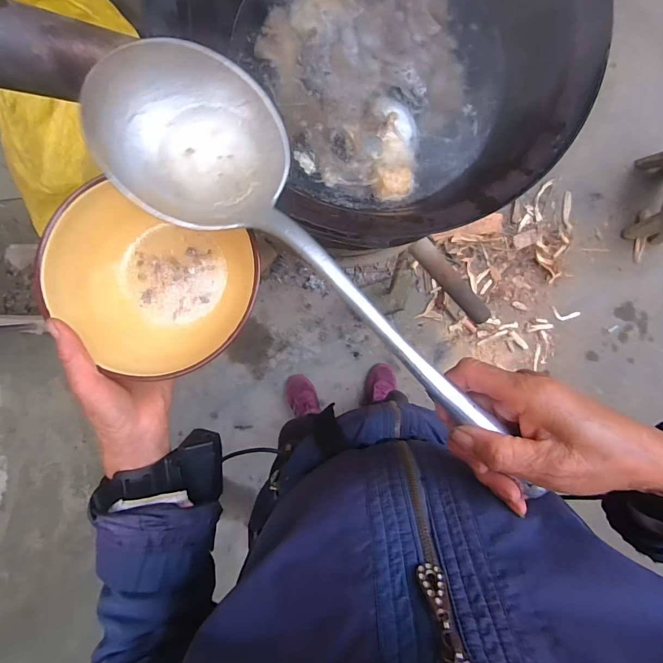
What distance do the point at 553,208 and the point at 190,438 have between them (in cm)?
140.2

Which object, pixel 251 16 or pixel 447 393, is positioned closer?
pixel 447 393

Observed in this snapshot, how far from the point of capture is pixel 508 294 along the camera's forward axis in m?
1.318

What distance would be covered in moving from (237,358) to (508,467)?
1117mm

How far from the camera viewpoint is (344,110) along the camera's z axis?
0.441 metres

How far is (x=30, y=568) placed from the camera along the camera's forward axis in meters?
1.238

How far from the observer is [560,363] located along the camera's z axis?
1.292 metres

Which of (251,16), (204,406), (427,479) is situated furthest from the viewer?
(204,406)

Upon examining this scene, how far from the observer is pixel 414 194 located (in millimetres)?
442

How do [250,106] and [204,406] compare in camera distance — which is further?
[204,406]

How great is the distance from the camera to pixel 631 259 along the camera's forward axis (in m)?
1.313

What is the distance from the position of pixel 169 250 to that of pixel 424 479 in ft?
1.012

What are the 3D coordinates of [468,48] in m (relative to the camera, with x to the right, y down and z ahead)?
(0.162, -0.334, 0.448)

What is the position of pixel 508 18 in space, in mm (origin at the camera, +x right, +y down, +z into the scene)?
(201, -356, 432)

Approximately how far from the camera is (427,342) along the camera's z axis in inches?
51.54

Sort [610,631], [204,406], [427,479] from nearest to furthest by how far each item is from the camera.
[610,631] → [427,479] → [204,406]

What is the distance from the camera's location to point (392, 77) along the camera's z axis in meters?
0.448

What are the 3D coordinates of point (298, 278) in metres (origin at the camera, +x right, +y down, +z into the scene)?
(-0.104, -0.168, 1.198)

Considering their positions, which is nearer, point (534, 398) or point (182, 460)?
point (534, 398)

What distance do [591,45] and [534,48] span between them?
0.060 meters

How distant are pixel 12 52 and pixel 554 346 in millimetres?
1433

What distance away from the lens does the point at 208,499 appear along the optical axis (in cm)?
34.6

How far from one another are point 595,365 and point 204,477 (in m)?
1.388
